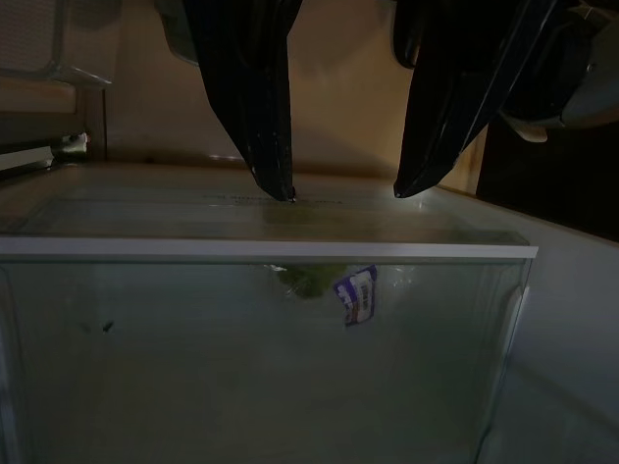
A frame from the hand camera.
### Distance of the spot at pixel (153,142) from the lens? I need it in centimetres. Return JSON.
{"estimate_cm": 55.9}

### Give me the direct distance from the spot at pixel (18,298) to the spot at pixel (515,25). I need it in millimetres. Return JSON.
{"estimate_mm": 342}

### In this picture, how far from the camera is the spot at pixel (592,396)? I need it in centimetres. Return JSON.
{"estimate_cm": 31.6}

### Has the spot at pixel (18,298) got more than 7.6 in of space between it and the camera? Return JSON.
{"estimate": true}

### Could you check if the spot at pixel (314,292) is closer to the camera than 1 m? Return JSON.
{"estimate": true}

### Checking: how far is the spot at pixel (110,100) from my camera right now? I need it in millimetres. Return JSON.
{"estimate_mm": 530}

